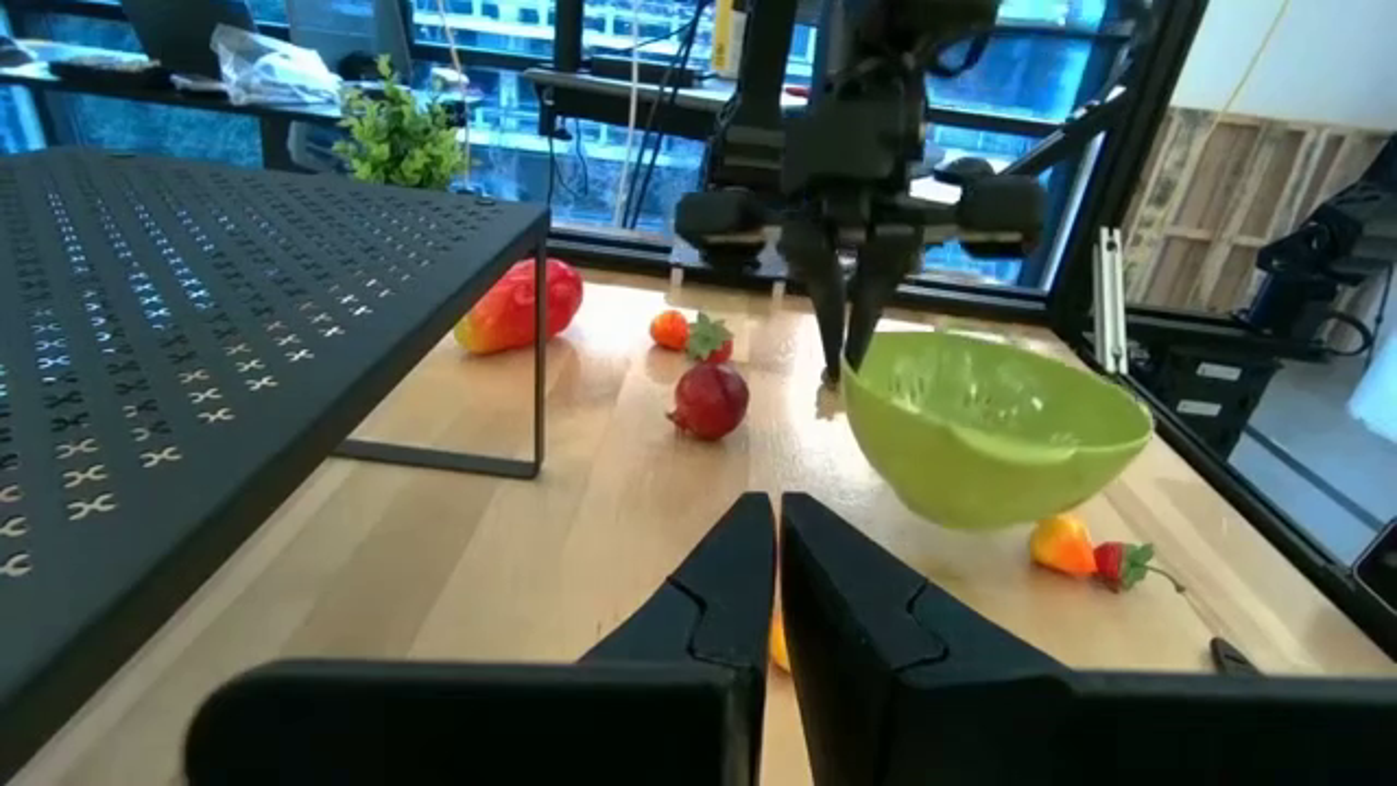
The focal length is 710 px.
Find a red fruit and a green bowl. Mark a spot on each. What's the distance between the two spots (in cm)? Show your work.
Red fruit: at (710, 394), depth ≈ 44.9 cm
Green bowl: at (968, 470), depth ≈ 31.3 cm
Gap in the image plane ≈ 11.8 cm
Depth gap = 44.9 - 31.3 = 13.6 cm
Distance = √(gap in the image plane² + depth gap²) = √(11.8² + 13.6²) = 18.0 cm
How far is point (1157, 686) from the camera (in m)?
0.035
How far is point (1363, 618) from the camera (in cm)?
37.6
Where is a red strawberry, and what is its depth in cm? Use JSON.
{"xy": [1123, 557], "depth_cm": 37.2}
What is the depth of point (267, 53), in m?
2.028
